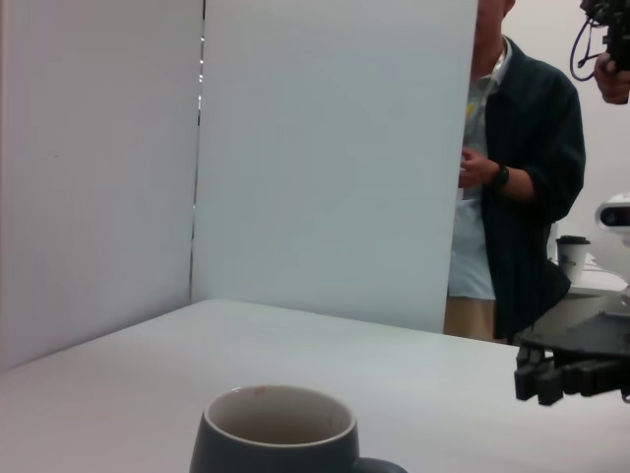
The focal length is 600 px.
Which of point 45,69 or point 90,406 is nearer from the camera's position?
point 90,406

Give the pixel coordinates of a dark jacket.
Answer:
(555, 148)

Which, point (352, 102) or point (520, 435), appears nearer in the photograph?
point (520, 435)

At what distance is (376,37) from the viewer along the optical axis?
35.60 inches

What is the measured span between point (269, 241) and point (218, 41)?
33.0cm

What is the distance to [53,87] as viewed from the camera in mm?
644

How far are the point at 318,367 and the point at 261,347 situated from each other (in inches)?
3.64

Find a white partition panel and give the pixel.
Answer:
(335, 149)

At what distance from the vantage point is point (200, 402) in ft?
1.810

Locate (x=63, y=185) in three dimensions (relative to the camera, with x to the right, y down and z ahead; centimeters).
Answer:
(-27.2, -5.9, 67.2)

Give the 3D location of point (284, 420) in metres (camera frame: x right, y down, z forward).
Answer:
(-0.013, 0.102, 0.338)

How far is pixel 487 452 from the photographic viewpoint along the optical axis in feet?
1.607

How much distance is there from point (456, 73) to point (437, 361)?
0.424 metres

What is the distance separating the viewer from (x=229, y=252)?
99.1 cm

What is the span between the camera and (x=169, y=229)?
91.8 cm

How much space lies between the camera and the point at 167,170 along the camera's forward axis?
89.5cm

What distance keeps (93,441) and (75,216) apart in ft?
1.034

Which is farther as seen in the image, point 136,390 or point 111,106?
point 111,106

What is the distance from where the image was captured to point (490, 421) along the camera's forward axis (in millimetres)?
555
